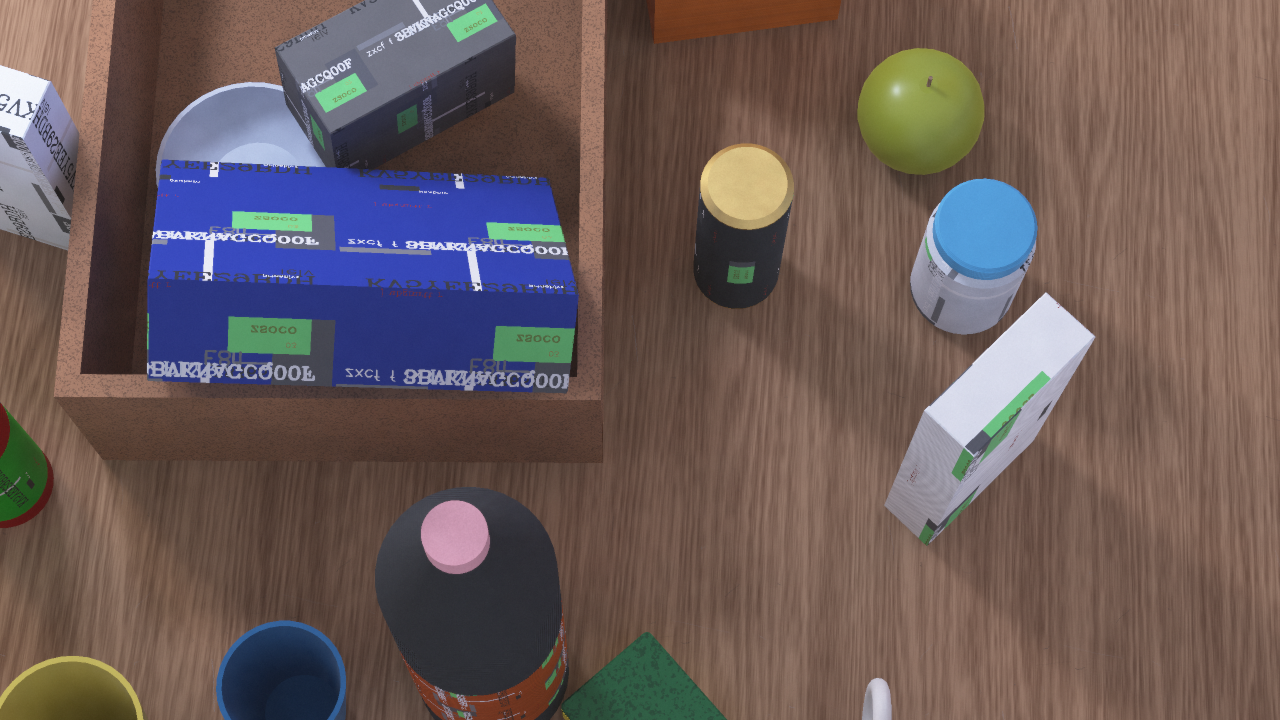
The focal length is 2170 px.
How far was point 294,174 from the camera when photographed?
1257 mm

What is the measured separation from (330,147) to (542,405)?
0.684 ft

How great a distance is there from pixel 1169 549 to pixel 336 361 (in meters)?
0.506

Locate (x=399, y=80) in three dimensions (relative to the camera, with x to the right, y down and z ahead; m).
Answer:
(-0.140, -0.162, 1.262)

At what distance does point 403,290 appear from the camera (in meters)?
1.149

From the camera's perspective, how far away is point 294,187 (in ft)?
4.072

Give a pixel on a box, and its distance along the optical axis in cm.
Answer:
(986, 418), 112.4 cm

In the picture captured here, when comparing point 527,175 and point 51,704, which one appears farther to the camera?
point 527,175

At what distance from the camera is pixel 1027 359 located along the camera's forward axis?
113.5cm

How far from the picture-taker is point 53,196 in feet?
4.127

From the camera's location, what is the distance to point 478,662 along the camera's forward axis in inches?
40.53

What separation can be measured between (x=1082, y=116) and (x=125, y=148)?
597 mm

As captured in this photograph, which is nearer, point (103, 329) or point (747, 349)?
point (103, 329)

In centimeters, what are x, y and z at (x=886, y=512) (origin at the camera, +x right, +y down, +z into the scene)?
(14.7, 9.1, 129.7)

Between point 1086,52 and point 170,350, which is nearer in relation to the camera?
point 170,350

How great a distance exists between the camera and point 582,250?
122.3cm

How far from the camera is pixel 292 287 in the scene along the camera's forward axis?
1.139 metres

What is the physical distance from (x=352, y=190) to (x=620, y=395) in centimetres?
20.7
